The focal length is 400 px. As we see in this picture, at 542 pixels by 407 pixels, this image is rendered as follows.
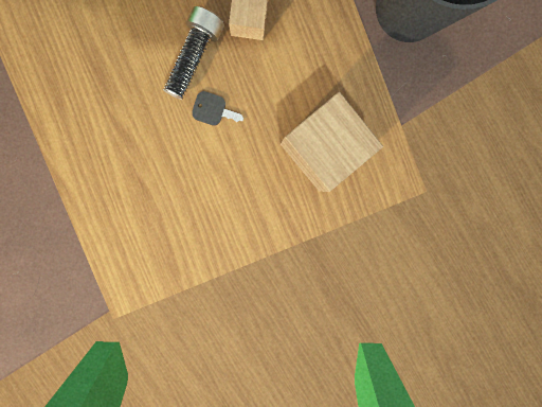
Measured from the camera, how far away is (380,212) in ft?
3.359

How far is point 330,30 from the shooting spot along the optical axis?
380 millimetres

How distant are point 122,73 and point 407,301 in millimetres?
899

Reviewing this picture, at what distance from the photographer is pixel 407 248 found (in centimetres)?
103.0

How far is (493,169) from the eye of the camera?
103.0 cm

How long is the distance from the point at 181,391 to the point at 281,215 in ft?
2.698

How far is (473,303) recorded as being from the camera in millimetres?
1041

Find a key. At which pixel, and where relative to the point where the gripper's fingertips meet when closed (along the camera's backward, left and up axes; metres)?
(212, 109), offset (-0.265, 0.046, 0.129)

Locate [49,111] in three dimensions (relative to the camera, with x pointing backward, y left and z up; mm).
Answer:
(-373, 205, 84)

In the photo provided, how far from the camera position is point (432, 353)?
104.2cm

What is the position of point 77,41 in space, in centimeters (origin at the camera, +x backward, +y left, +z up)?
(-37.2, 17.8, 14.8)

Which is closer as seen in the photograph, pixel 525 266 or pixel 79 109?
pixel 79 109

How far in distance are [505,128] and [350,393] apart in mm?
782

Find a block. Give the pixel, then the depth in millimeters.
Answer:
(331, 143), 326 millimeters

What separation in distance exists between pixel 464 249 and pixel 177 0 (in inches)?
36.68

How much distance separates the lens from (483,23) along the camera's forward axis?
0.386 meters

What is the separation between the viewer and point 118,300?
38.2 centimetres

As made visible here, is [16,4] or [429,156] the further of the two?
[429,156]

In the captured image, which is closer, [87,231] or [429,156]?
[87,231]

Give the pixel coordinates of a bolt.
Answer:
(193, 49)
